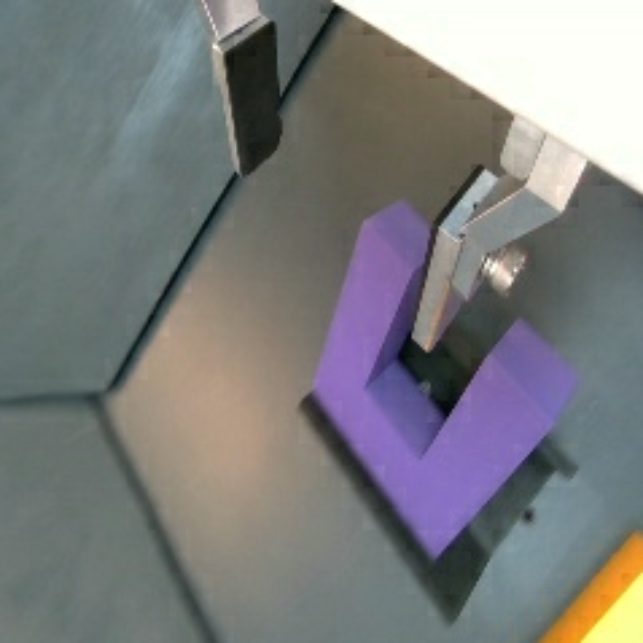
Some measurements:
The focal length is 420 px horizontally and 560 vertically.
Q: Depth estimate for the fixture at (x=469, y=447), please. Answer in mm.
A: About 187mm.
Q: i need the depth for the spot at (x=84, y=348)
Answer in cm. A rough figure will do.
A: Somewhere near 34cm.
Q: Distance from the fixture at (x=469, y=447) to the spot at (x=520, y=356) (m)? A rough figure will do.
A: My estimate is 0.04m.
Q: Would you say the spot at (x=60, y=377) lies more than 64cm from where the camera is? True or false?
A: false
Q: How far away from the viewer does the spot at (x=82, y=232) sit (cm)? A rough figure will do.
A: Somewhere near 32cm.
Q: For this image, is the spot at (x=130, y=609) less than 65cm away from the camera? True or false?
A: true
